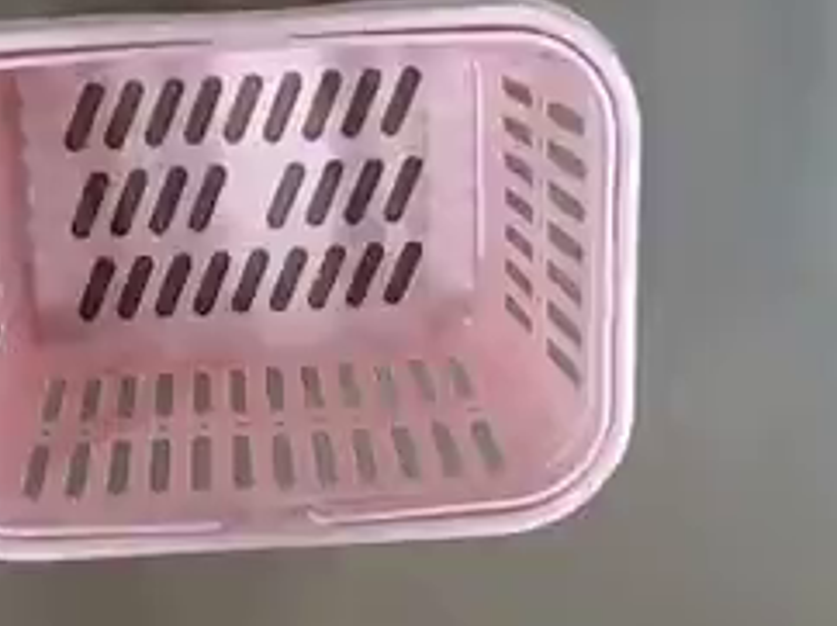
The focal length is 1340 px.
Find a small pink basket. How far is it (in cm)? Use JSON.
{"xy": [230, 281], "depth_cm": 63.6}
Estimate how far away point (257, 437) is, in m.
0.56
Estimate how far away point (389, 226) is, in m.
0.63
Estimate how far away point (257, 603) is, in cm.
67.6
